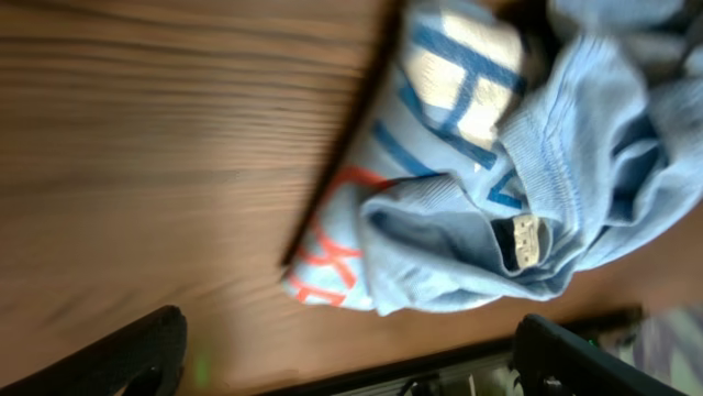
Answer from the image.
Left or right: which lateral move takes the gripper toward the small neck label seen at (525,239)? Right
Given the pink-red lettering seen at (346,273), is the small neck label seen at (525,239) left or right of it in the image? Right
Is it true that advancing the gripper 4cm would make its fingertips overshoot the small neck label seen at (525,239)? Yes or no? No
